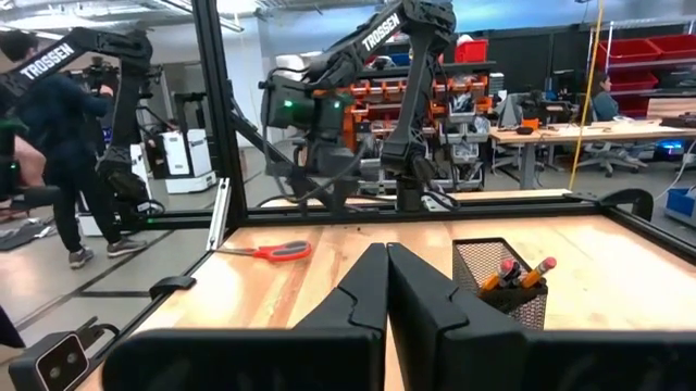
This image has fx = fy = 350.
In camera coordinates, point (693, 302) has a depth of 0.39 m.
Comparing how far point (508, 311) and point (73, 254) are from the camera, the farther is point (73, 254).
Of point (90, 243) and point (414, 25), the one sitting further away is point (90, 243).
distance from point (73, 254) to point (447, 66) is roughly 2.94 m
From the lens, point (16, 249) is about 2.94 m away.
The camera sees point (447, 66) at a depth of 2.10 m.
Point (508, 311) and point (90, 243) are 3.55 m apart.
